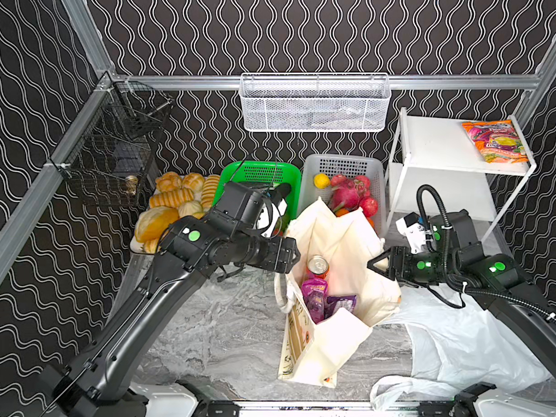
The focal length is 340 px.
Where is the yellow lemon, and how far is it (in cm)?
(321, 180), 117.6 cm
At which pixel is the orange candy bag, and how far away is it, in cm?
(496, 141), 81.1 cm
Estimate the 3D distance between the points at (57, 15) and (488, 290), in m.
1.040
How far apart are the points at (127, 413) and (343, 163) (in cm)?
94.4
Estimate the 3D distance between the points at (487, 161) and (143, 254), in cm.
97.5
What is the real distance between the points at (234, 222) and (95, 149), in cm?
63.2
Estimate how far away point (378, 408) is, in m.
0.763
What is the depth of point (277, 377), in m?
0.818
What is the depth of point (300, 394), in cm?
80.4
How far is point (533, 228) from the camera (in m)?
0.979
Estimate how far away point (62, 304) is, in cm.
76.4
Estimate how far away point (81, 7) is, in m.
0.796
